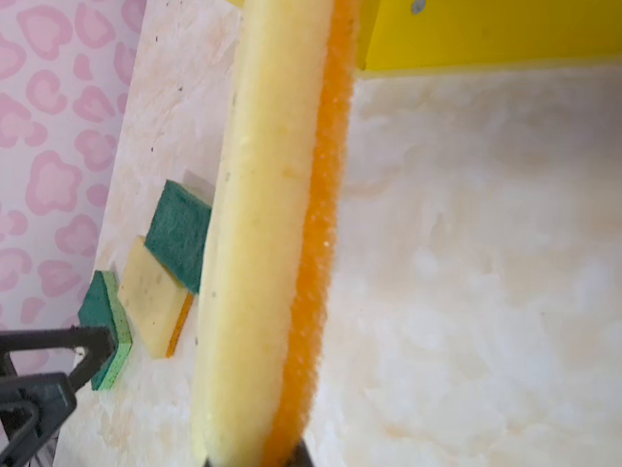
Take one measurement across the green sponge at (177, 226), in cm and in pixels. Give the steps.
Real span ≈ 7.6 cm
Edge pixels: (171, 272), (183, 187)
Span in the image = √((183 - 171)² + (272 - 187)²) = 86 px
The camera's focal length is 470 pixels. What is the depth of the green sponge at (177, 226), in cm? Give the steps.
Depth = focal length × real span / span in the image = 470 × 7.6 / 86 = 41.5 cm
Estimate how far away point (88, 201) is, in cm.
73.1
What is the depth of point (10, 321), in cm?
67.0
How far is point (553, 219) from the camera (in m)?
0.21
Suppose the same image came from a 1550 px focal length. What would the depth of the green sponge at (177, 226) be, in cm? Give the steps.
Depth = focal length × real span / span in the image = 1550 × 7.6 / 86 = 137.0 cm
